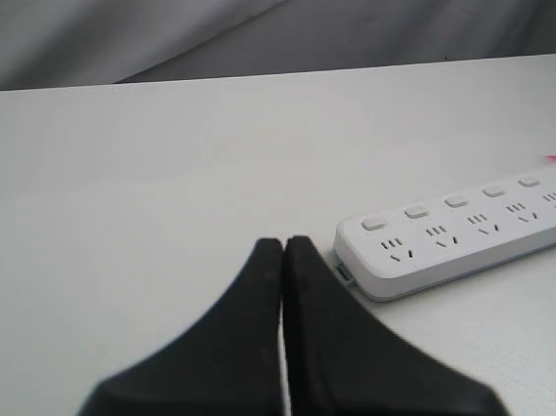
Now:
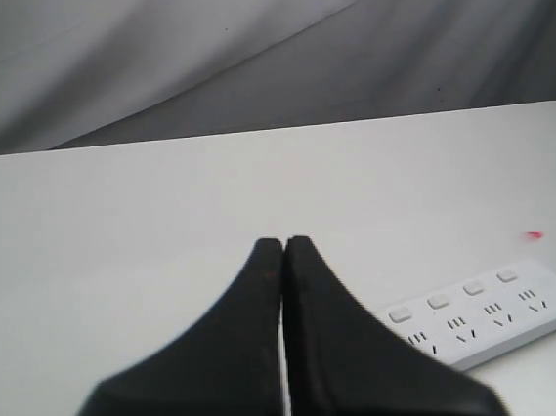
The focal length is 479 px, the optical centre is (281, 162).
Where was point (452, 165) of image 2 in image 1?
[465, 102]
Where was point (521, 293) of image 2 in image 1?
[545, 195]
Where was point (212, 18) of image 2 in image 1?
out of view
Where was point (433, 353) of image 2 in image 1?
[453, 244]
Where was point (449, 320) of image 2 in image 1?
[470, 217]
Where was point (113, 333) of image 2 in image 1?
[111, 235]
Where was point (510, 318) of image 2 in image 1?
[535, 216]
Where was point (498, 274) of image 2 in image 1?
[520, 180]
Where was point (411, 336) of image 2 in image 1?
[429, 229]
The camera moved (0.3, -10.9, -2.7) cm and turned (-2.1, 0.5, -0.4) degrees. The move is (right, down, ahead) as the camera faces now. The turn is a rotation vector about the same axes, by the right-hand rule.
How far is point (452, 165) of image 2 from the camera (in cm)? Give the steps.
Match in image 1: (465, 102)
Lens distortion: small
With the camera's turn undone = (465, 102) rotated by (2.1, -0.5, 0.4) degrees = (462, 86)
Parallax in y = 86 − 165 = -79 px
Pixels from centre = 86 − 162 = -76 px
Depth = (focal length × move down − pixels from centre × move ahead) / parallax = (479 × (-10.9) − (-76) × (-2.7)) / (-79) = (-5221.1 − 205.2) / (-79) = -5426.3 / (-79) = 68.7 cm
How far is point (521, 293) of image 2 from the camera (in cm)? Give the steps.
Match in image 1: (545, 195)
Lens distortion: small
With the camera's turn undone = (545, 195) rotated by (2.1, -0.5, 0.4) degrees = (539, 179)
Parallax in y = 179 − 293 = -114 px
Pixels from centre = 179 − 162 = 17 px
Depth = (focal length × move down − pixels from centre × move ahead) / parallax = (479 × (-10.9) − 17 × (-2.7)) / (-114) = (-5221.1 − (-45.9)) / (-114) = -5175.2 / (-114) = 45.4 cm
